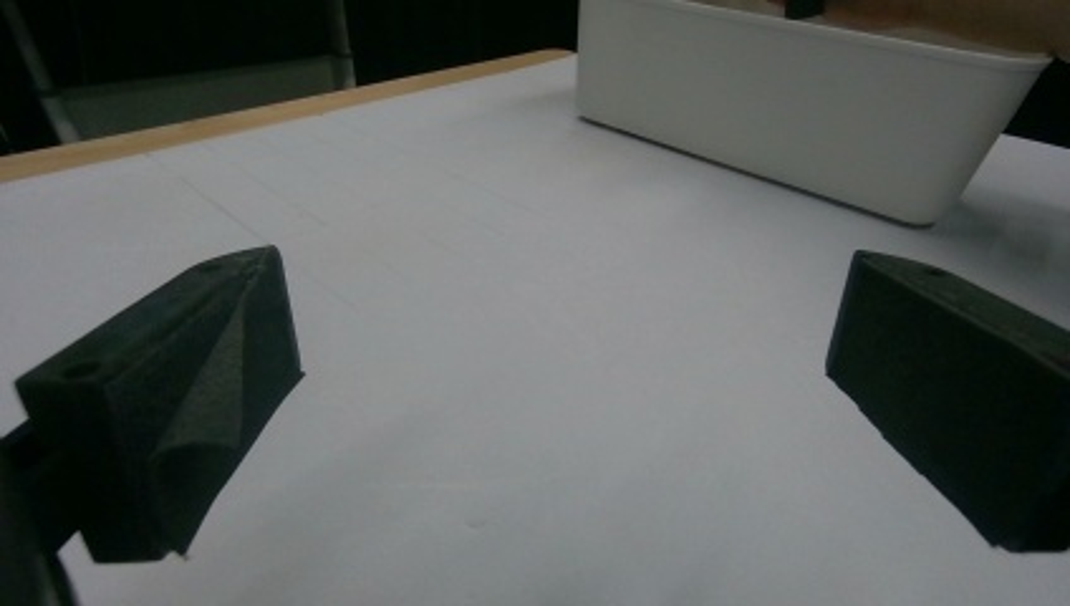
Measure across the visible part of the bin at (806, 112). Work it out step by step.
Physical size ≈ 25.6 cm
Edge pixels: (579, 55), (993, 143)
Size in pixels = sqrt((993 - 579)^2 + (143 - 55)^2) = 423 px
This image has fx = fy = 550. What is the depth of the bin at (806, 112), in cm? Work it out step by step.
Depth = focal length * physical size / size in pixels = 550 * 25.6 / 423 = 33.3 cm
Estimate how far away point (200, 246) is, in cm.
26.2
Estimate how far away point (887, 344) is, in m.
0.08
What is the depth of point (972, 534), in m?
0.16
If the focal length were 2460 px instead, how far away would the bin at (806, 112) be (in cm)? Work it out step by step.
Depth = focal length * physical size / size in pixels = 2460 * 25.6 / 423 = 148.9 cm
